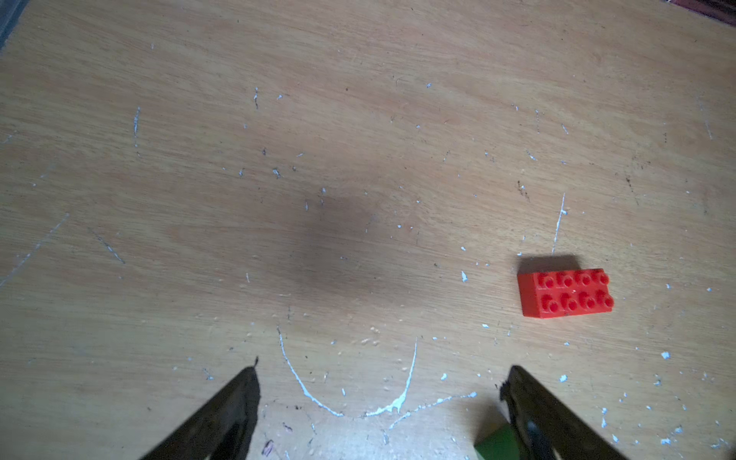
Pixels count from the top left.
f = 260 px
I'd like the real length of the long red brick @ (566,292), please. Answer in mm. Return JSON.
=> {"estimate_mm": 68}
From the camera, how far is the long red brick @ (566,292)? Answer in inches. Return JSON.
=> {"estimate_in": 7.8}
